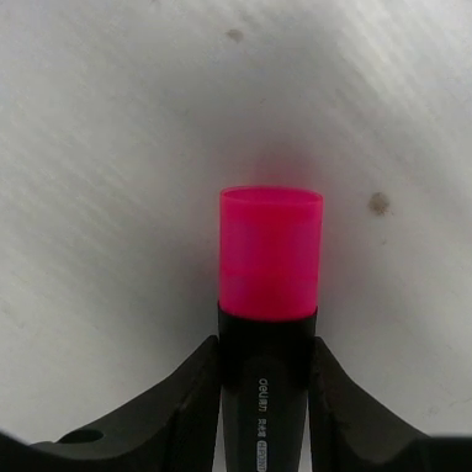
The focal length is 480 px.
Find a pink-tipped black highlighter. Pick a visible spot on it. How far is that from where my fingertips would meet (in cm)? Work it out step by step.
Where the fingertips would meet: at (265, 347), depth ~ 14.9 cm
Pink-tipped black highlighter: at (269, 256), depth ~ 11.9 cm
Ahead = object depth - fingertip depth = 11.9 - 14.9 = -3.0 cm
Right of the fingertips ~ 0.2 cm
Down from the fingertips ~ -2.5 cm
Straight-line distance = sqrt(ahead**2 + right**2 + down**2) = sqrt((-3.0)**2 + 0.2**2 + (-2.5)**2) = 3.9 cm
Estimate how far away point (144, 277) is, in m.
0.14
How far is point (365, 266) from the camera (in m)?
0.14
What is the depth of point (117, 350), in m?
0.15
